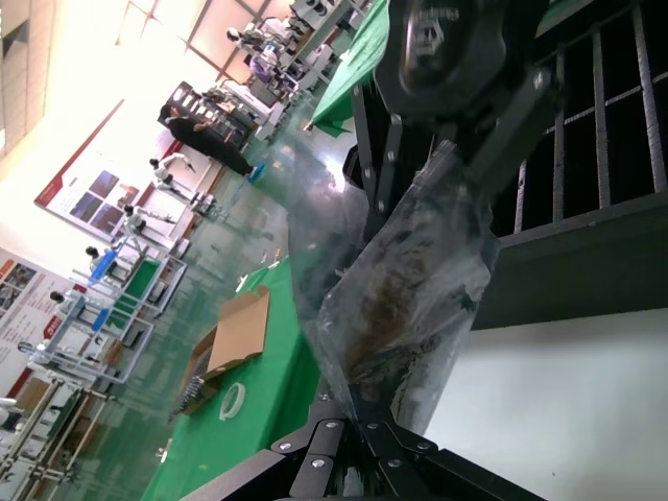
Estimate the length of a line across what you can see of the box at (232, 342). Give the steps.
Physical size ≈ 44.0 cm
Edge pixels: (185, 414), (268, 289)
Size in pixels = √((268 − 185)² + (414 − 289)²) = 150 px
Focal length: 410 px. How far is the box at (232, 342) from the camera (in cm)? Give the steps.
Distance = focal length × physical size / size in pixels = 410 × 44.0 / 150 = 120.3 cm
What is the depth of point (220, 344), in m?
1.18
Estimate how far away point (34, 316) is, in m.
6.36
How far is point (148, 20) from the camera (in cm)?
692.2
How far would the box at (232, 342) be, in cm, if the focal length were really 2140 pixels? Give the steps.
Distance = focal length × physical size / size in pixels = 2140 × 44.0 / 150 = 627.7 cm
